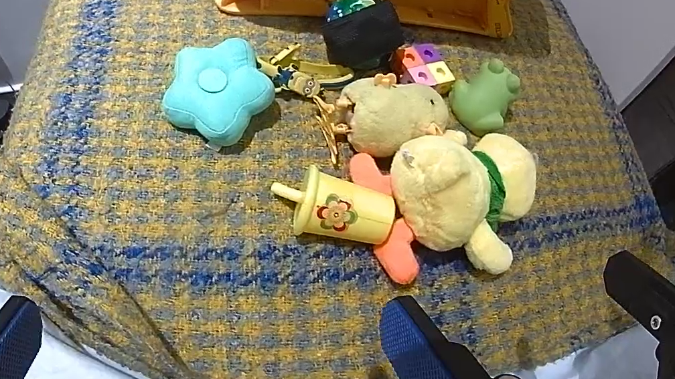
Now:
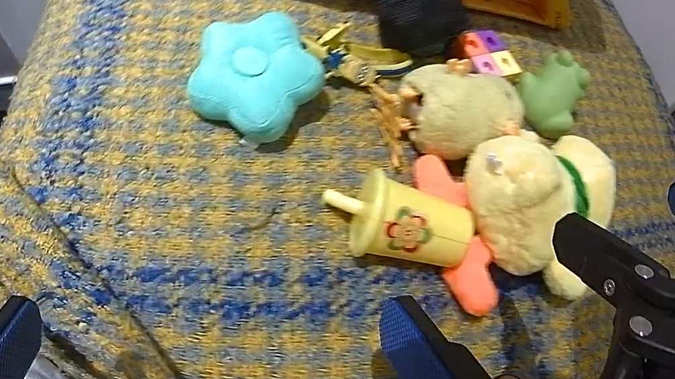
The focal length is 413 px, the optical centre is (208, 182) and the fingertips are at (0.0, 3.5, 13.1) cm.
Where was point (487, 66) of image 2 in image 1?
[422, 76]
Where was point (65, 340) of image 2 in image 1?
[66, 303]
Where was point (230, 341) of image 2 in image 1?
[197, 303]
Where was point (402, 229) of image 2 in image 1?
[330, 211]
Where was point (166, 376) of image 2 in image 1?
[146, 328]
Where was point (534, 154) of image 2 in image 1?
[441, 150]
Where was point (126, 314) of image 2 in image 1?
[114, 282]
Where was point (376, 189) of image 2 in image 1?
[309, 180]
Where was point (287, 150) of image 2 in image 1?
[244, 151]
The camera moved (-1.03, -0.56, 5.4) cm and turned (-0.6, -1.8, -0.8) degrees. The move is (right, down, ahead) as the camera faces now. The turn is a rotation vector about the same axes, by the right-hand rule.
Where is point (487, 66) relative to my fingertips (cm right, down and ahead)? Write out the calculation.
Match in image 1: (422, 76)
Lens distortion: too large to triangulate
Depth ≈ 22.2 cm
Right of the camera ≈ 18.7 cm
Down from the camera ≈ -7.8 cm
From the fingertips = (right, down, depth) - fingertips = (18.7, -7.8, 22.2) - (0.0, 3.5, 13.1) = (18.7, -11.3, 9.1) cm
Is that point where the fingertips would close? no
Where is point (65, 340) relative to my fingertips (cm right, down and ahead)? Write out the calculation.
Match in image 1: (66, 303)
Lens distortion: too large to triangulate
Depth ≈ 16.9 cm
Right of the camera ≈ -6.5 cm
Down from the camera ≈ 7.2 cm
From the fingertips = (right, down, depth) - fingertips = (-6.5, 7.2, 16.9) - (0.0, 3.5, 13.1) = (-6.5, 3.7, 3.8) cm
Is that point where the fingertips would close? no
